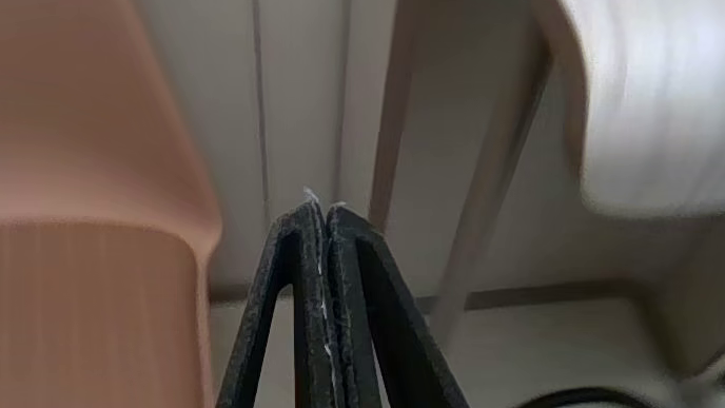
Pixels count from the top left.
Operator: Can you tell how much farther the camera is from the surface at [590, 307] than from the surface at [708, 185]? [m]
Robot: Approximately 0.863 m.
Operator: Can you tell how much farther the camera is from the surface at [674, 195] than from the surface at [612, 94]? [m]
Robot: Approximately 0.059 m.
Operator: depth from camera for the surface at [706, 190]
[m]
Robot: Approximately 0.343 m.
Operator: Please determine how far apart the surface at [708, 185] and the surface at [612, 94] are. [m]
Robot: Approximately 0.091 m.
